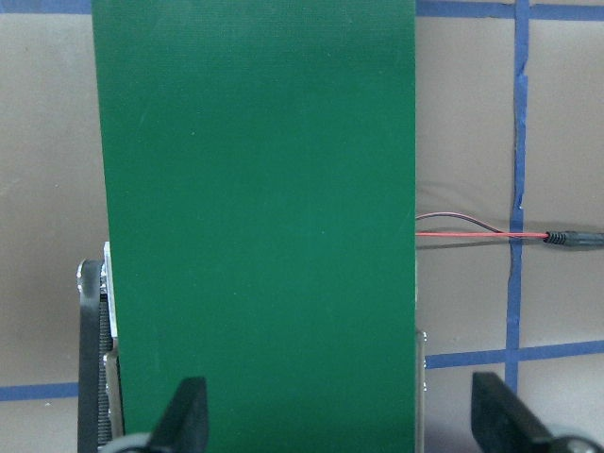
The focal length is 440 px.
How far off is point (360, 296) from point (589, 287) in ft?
0.658

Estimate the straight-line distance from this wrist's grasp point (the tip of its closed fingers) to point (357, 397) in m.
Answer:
0.077

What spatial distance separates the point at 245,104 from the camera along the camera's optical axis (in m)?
0.205

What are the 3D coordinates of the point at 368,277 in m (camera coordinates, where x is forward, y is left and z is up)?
(0.220, -0.032, -0.026)

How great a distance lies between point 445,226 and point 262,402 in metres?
0.166

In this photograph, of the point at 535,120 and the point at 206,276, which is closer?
the point at 206,276

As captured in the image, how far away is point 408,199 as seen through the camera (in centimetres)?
21.6

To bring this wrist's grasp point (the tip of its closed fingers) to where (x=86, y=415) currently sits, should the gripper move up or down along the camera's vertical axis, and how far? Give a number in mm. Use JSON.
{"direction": "down", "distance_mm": 39}

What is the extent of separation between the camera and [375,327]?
0.734 ft

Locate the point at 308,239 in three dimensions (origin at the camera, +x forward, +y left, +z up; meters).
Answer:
(0.215, -0.002, -0.006)

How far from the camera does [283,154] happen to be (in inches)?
8.23

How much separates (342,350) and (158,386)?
0.093 metres

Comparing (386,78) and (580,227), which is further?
(580,227)

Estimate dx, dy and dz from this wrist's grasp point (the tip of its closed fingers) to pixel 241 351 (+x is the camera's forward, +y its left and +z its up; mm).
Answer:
(59, 43, -5)

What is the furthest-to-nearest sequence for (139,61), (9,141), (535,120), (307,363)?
(535,120) → (9,141) → (307,363) → (139,61)

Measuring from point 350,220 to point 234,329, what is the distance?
0.079 metres

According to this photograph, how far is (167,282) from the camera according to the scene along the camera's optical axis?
0.211m

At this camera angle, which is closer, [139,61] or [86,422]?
[139,61]

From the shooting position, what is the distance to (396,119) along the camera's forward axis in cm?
21.1

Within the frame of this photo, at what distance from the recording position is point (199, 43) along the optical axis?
19.9cm

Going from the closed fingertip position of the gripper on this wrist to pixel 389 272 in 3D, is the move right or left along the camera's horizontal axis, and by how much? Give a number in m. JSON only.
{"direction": "right", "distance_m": 0.031}

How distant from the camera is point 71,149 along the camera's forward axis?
26.7cm

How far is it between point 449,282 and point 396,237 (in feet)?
0.349

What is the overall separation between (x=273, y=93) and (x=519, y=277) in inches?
8.60

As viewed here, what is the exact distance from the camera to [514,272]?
1.009 ft

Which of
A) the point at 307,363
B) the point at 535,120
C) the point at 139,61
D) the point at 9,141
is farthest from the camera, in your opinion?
the point at 535,120

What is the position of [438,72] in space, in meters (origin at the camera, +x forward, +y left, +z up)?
(0.286, -0.087, 0.101)
